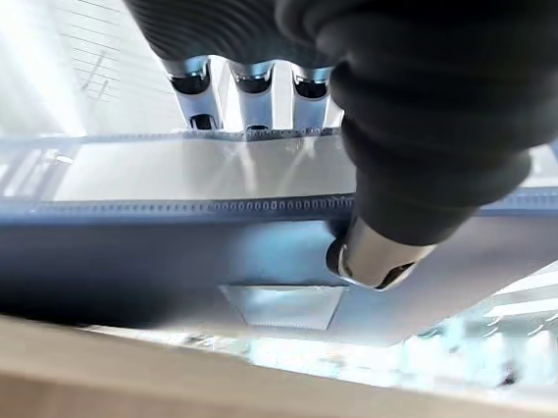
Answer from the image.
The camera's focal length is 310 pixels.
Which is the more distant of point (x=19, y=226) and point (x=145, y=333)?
point (x=145, y=333)
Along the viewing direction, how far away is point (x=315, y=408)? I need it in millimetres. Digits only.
134
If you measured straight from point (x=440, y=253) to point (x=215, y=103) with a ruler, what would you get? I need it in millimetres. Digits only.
113
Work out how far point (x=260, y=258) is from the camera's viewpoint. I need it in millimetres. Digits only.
125
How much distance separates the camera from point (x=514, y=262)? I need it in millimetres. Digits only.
127
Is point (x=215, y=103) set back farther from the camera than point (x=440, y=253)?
yes
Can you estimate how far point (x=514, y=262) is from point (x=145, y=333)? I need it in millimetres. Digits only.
237
